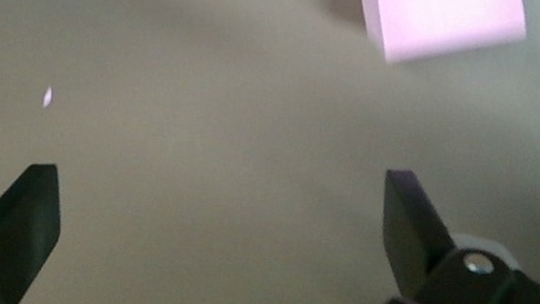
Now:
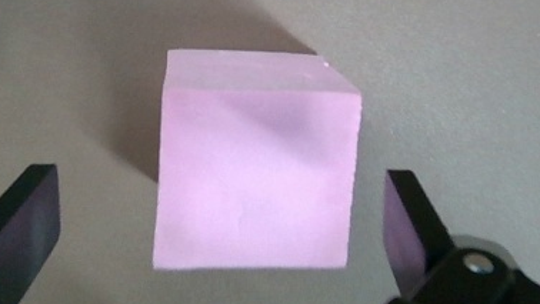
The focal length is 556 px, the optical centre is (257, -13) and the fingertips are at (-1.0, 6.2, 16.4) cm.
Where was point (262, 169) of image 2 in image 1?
out of view
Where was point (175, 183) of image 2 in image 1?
out of view
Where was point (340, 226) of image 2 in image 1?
out of view
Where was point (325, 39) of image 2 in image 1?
out of view
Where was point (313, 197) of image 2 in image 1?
out of view
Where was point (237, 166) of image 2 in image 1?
out of view
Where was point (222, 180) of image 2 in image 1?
out of view
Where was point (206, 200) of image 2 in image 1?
[413, 0]
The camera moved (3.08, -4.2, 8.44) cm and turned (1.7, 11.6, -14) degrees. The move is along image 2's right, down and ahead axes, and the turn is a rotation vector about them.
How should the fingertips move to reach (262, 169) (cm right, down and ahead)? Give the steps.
Match in image 1: out of view, so can't triangulate
Depth by eye ≈ 16.8 cm
Right of the camera = (x − centre x) × depth / focal length = (262 − 257) × 16.8 / 556 = 0.2 cm
Down from the camera = (y − centre y) × depth / focal length = (169 − (-13)) × 16.8 / 556 = 5.5 cm
Offset = (right, down, depth) − fingertips = (0.2, 5.5, 16.8) − (-1.0, 6.2, 16.4) = (1.2, -0.7, 0.4) cm
Between the fingers? yes
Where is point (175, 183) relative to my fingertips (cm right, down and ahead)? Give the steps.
Match in image 1: out of view, so can't triangulate
Depth by eye ≈ 16.6 cm
Right of the camera = (x − centre x) × depth / focal length = (175 − 257) × 16.6 / 556 = -2.4 cm
Down from the camera = (y − centre y) × depth / focal length = (183 − (-13)) × 16.6 / 556 = 5.9 cm
Offset = (right, down, depth) − fingertips = (-2.4, 5.9, 16.6) − (-1.0, 6.2, 16.4) = (-1.4, -0.3, 0.2) cm
Between the fingers? yes
